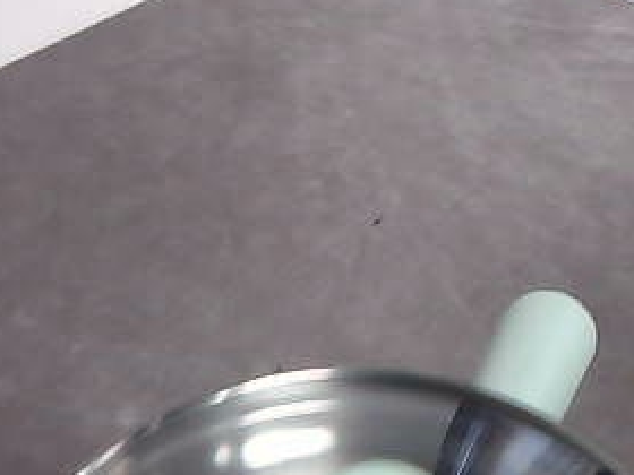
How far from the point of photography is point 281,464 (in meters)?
0.259

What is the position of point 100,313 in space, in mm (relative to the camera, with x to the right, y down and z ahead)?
(-105, 37, 503)

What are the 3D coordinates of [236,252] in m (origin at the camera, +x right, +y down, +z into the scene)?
(-0.042, 0.008, 0.544)

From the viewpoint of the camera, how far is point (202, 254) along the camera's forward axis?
541mm

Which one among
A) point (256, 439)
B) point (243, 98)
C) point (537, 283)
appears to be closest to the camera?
point (256, 439)

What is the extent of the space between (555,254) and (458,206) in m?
0.064

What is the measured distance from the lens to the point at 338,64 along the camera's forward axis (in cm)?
71.0

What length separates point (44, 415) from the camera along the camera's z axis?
0.450 meters

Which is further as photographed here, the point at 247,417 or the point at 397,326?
the point at 397,326

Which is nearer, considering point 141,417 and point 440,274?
point 141,417

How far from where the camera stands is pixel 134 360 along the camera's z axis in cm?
47.8

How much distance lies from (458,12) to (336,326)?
1.210ft

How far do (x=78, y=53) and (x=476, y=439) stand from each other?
0.521 meters

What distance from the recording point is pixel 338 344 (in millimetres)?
491

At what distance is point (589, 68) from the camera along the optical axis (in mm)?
717

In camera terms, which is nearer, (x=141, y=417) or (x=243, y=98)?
(x=141, y=417)

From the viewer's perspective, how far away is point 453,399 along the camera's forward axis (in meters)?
0.269

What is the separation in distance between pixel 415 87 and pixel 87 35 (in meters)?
0.233

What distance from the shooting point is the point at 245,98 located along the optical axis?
2.194 ft

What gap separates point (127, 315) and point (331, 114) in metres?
0.219

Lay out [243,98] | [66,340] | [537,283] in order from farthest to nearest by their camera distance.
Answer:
[243,98], [537,283], [66,340]

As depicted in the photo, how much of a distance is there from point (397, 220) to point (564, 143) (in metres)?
0.139

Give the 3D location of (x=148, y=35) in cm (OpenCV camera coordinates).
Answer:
(-11.8, -14.2, 73.3)
